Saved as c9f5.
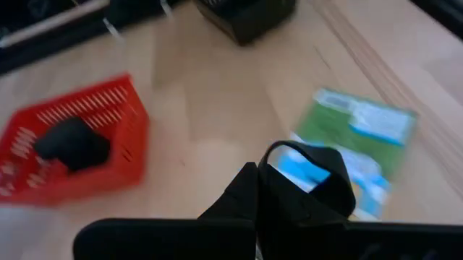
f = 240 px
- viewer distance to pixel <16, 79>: 42.7 centimetres
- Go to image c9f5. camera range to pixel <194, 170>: 22.5 centimetres
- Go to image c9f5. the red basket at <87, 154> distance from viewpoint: 23.9 centimetres
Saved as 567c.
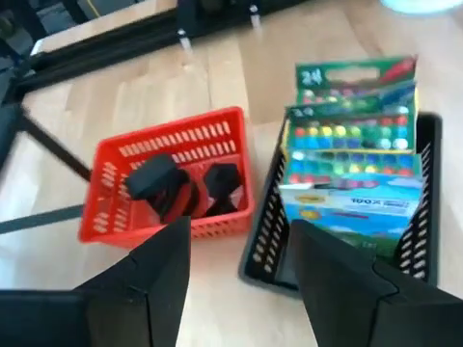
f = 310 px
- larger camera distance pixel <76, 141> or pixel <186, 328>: Pixel <76, 141>
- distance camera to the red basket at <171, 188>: 29.8 centimetres
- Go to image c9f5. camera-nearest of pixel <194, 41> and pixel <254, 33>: Pixel <254, 33>
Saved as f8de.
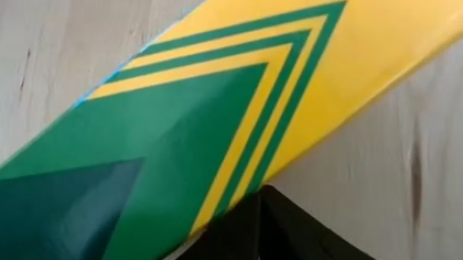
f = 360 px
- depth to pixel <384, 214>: 10.9 centimetres
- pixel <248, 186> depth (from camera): 7.9 centimetres
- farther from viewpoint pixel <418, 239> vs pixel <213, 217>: Pixel <418, 239>
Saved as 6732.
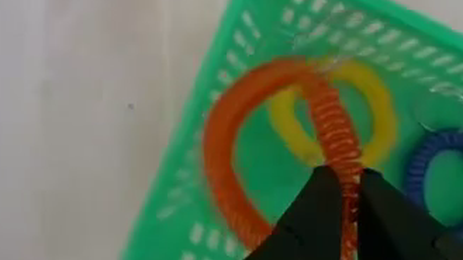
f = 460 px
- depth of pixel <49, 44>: 18.0 centimetres
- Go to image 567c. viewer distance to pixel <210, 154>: 33.0 centimetres
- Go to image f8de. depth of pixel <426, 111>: 11.5 centimetres
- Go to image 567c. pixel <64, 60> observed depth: 52.2 centimetres
